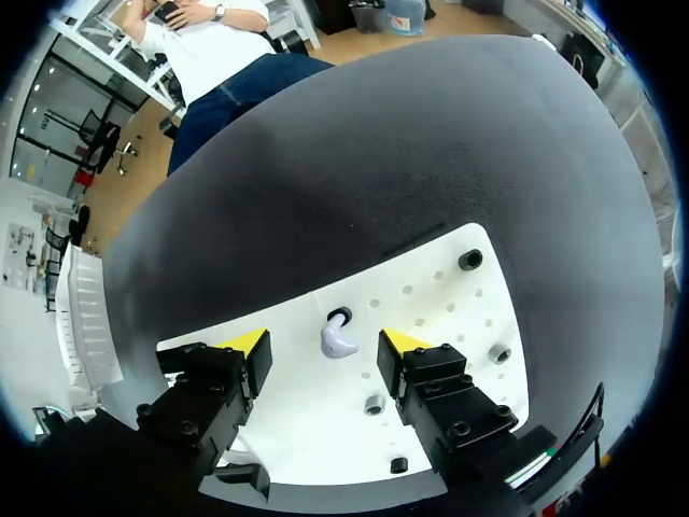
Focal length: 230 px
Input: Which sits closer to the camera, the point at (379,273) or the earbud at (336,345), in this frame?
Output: earbud at (336,345)
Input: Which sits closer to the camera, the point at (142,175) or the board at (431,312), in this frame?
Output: board at (431,312)
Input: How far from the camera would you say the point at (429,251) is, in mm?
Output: 123
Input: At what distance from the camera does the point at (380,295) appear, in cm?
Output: 12.6
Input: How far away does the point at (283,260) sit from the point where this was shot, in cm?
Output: 15.3
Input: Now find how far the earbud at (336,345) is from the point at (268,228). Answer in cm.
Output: 9.9
